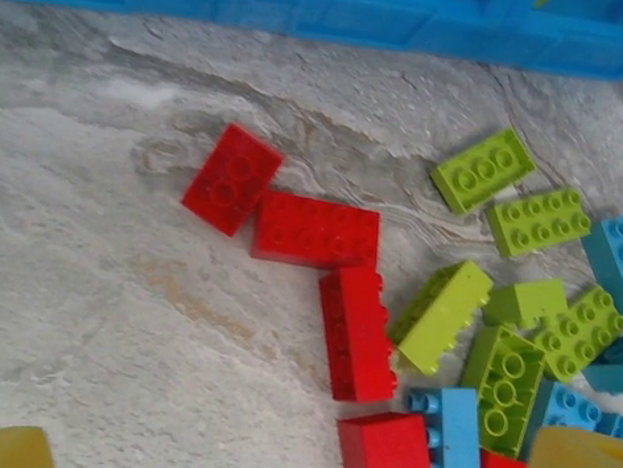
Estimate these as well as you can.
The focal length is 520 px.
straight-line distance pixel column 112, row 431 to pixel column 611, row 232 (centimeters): 30.5
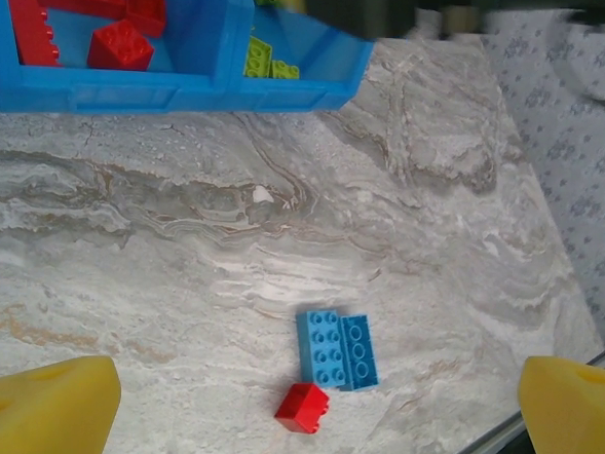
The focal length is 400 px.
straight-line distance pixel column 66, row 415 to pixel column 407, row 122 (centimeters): 54.8
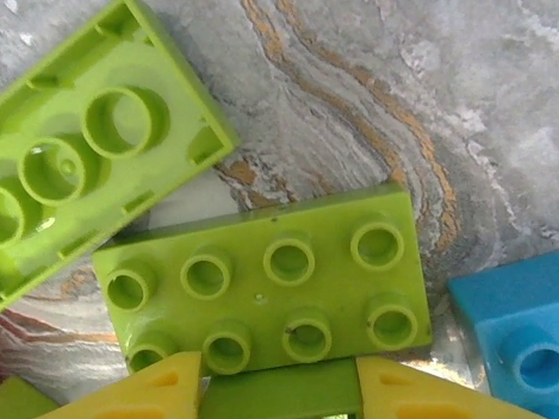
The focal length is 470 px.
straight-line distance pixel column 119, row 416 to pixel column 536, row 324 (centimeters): 6.9
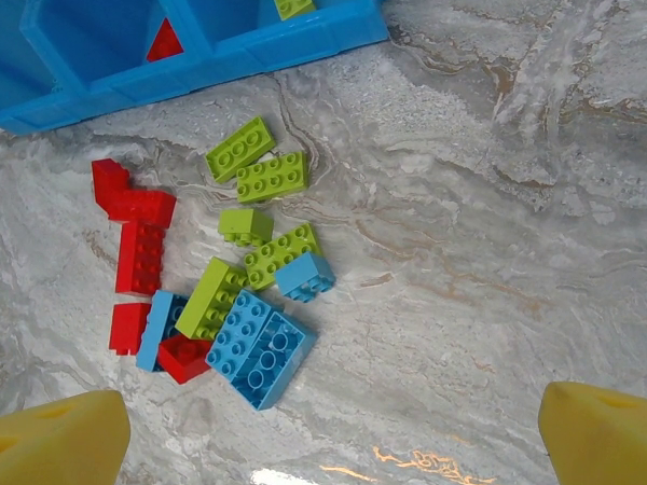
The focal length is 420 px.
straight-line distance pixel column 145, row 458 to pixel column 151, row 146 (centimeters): 29.8
